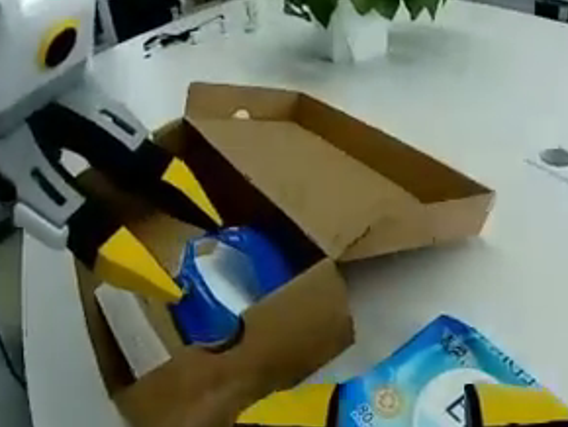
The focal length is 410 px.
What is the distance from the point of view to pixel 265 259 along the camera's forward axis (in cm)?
29.1

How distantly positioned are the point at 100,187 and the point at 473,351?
1.289 ft

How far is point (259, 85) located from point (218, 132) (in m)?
0.345

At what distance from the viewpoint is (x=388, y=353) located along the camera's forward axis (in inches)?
10.66

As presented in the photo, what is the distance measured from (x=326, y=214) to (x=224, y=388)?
13.8 centimetres

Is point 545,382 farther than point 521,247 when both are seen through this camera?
No

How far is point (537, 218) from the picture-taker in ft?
1.064

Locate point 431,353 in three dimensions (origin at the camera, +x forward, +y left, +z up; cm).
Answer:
(22.1, -8.3, -8.4)

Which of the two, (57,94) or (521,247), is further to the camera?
(521,247)

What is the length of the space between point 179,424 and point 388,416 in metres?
0.125

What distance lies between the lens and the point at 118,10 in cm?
243.5

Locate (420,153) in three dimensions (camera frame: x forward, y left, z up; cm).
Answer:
(36.0, -12.3, 5.5)

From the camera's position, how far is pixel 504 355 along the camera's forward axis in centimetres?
20.0

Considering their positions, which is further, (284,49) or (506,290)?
(284,49)

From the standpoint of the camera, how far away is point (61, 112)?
209 millimetres

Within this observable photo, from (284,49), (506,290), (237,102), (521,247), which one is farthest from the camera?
(284,49)

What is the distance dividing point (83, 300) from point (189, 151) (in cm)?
23.9

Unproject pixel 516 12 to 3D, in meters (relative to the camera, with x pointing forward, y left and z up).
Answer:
(0.866, -0.578, 0.542)

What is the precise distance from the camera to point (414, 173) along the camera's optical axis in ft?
1.203

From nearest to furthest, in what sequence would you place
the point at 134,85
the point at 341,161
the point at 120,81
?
1. the point at 341,161
2. the point at 134,85
3. the point at 120,81

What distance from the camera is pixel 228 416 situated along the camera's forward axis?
245 millimetres

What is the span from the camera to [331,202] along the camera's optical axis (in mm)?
317

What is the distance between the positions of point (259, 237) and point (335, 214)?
6.0 cm
